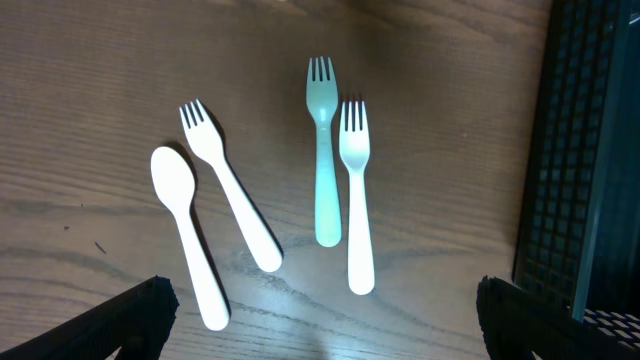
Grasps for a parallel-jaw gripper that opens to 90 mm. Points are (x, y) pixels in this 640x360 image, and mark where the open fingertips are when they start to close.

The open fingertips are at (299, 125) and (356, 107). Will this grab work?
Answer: No

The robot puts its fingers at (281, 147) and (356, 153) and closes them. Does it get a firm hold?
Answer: No

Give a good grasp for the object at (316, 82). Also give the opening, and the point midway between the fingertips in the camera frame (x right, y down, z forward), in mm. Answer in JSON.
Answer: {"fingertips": [[294, 97], [350, 97]], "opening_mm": 47, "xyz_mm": [-1, -70, 275]}

